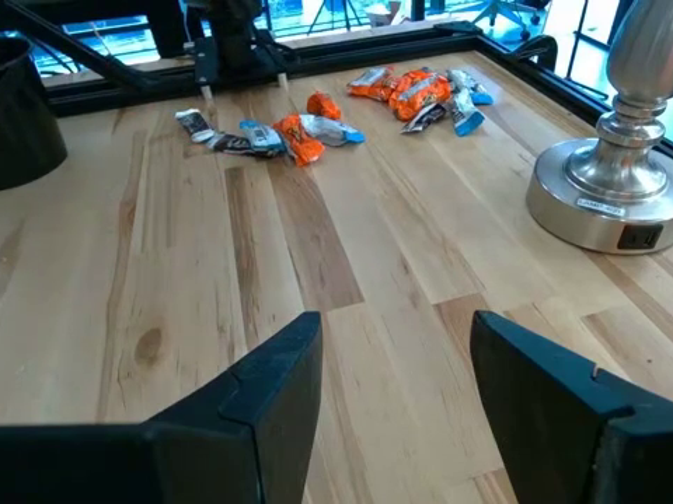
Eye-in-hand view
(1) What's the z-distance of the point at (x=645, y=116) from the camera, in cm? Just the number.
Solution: 31.9
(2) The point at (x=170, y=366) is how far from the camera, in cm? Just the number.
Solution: 30.5
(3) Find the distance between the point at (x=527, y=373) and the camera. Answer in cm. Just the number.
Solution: 7.5
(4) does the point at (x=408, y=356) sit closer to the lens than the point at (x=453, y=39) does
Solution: Yes.
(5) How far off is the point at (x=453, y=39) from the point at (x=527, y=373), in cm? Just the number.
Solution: 73.5
